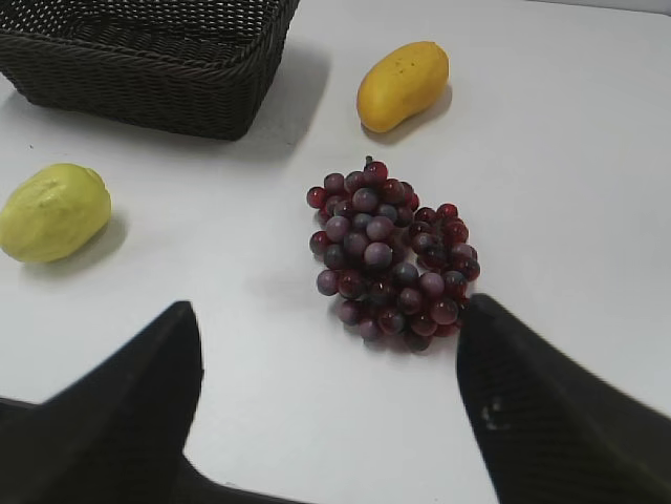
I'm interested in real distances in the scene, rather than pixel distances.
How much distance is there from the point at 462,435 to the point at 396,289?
0.098 meters

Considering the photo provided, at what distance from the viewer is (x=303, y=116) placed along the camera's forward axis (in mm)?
519

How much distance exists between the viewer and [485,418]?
0.106 m

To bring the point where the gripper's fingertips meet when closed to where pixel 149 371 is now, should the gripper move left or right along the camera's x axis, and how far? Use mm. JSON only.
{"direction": "left", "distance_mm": 31}

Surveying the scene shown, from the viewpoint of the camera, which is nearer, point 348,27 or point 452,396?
point 452,396

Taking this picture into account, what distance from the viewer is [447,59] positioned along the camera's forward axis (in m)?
0.491

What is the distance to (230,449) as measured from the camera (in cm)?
33.0

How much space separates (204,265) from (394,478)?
0.706 feet

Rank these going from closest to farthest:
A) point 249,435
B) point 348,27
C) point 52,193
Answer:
point 249,435 < point 52,193 < point 348,27

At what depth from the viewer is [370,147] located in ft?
1.591

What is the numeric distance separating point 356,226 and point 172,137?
248 millimetres

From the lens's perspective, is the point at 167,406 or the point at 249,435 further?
the point at 249,435

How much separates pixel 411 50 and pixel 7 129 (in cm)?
41.8

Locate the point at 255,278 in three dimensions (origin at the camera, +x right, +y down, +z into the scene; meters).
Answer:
(-0.065, 0.036, 0.405)

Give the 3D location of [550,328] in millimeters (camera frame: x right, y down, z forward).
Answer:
(147, 66, 358)

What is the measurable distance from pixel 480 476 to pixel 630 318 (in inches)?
5.99

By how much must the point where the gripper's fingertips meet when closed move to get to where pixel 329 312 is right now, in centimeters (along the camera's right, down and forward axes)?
(-0.5, 3.4, 26.1)

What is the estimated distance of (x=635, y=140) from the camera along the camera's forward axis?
461mm

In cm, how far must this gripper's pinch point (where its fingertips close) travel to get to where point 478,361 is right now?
3.3

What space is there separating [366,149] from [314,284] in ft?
0.503

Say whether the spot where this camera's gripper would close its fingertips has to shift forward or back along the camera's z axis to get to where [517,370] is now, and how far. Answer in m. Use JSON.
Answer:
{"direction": "back", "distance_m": 0.030}

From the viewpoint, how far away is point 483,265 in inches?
15.54

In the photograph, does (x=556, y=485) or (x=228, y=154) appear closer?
(x=556, y=485)

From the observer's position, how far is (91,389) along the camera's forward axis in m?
0.082

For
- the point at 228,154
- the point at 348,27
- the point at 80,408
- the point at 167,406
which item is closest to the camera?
the point at 80,408

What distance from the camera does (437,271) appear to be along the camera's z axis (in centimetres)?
35.9

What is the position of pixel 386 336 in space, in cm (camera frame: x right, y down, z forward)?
(3.4, 7.2, 35.6)
